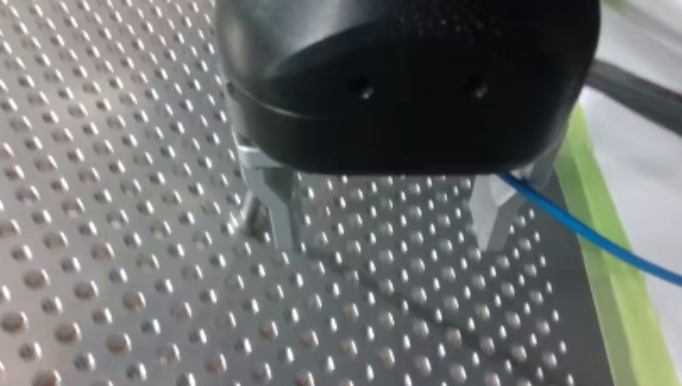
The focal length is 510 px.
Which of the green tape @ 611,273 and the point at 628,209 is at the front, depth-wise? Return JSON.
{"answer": "green tape @ 611,273"}
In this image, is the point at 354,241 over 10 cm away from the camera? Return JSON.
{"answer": true}
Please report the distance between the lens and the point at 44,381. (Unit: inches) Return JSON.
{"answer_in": 7.8}
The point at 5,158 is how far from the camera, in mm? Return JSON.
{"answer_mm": 251}
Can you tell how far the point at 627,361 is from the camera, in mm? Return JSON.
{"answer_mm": 305}
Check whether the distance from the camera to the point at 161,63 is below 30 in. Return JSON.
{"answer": true}
